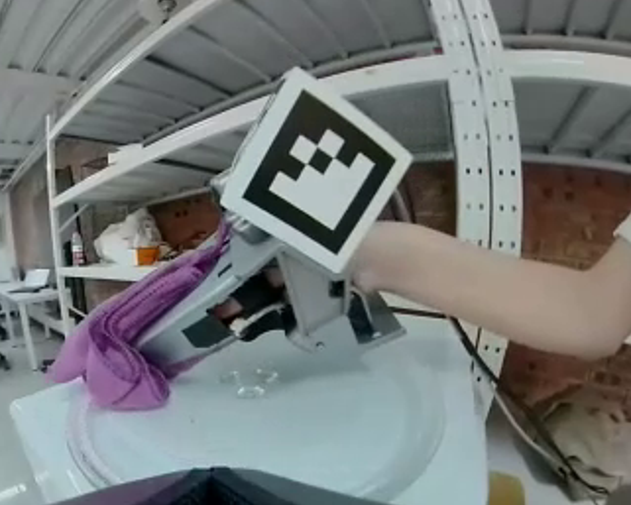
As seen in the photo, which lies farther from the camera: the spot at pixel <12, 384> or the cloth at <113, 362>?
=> spot at pixel <12, 384>
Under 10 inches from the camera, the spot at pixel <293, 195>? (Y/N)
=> Y
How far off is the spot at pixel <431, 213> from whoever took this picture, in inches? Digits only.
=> 47.3
